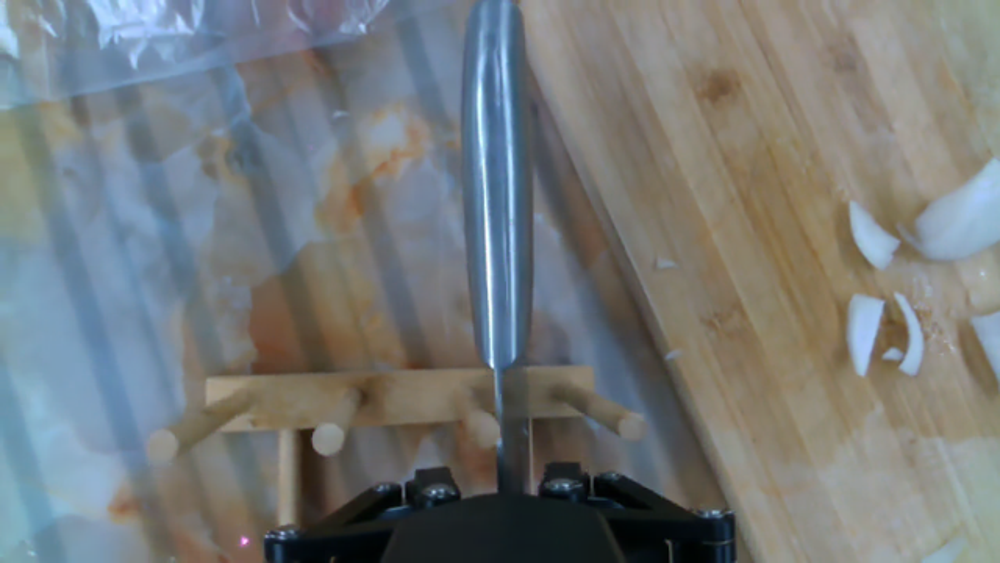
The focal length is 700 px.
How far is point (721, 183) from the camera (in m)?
0.310
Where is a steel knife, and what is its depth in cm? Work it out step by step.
Position in the image: (499, 204)
Edge pixels: (468, 247), (532, 245)
Size in the image = sqrt((532 - 468)^2 + (247 - 245)^2) = 64 px
True size: about 2.0 cm
Depth = focal length * true size / size in the image = 700 * 2.0 / 64 = 21.9 cm
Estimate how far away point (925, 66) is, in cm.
32.6
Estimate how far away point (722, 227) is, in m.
0.309
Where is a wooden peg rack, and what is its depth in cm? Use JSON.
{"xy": [391, 398], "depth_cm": 28.9}
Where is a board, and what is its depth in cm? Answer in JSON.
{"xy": [750, 186], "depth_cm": 31.2}
